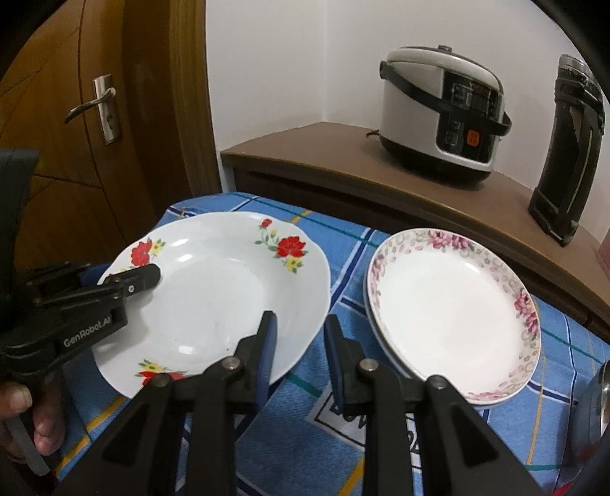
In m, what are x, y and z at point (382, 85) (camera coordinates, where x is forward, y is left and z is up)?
(0.465, -0.228, 0.471)

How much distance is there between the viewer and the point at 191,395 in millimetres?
63

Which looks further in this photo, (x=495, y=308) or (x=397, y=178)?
(x=397, y=178)

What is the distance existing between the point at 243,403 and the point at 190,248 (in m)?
0.166

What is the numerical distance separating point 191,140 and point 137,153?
0.210m

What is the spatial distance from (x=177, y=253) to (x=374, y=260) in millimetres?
168

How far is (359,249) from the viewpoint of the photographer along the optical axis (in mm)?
232

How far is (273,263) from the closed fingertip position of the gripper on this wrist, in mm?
66

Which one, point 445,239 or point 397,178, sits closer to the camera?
point 445,239

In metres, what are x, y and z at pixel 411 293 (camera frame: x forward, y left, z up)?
(0.189, -0.101, -0.029)

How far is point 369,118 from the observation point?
1.808ft

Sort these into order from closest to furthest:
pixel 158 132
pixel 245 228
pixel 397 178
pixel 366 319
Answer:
pixel 366 319
pixel 245 228
pixel 397 178
pixel 158 132

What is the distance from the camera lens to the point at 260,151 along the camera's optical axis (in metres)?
0.356

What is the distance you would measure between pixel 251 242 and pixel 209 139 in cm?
25.0

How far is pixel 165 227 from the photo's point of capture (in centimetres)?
19.1

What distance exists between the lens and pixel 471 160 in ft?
0.777

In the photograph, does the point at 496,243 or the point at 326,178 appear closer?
the point at 496,243

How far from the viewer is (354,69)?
0.470 meters

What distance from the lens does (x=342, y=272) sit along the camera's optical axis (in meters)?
0.209

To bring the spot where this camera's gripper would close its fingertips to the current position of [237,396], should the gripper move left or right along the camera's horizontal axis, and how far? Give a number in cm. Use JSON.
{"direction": "left", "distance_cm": 2.0}

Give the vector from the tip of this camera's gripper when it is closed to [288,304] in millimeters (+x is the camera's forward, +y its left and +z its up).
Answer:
(22, 7, 8)

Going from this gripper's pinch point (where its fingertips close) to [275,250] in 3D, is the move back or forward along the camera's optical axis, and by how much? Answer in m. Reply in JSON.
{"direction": "forward", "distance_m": 0.057}

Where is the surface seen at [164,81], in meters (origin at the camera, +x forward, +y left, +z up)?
(0.227, 0.201, 0.269)

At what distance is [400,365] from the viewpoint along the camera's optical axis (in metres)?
0.113

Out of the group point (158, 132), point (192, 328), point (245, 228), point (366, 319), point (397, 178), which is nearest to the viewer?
point (192, 328)

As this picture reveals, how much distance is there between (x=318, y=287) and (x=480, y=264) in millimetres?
185

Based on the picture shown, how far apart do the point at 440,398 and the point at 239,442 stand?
0.116 m
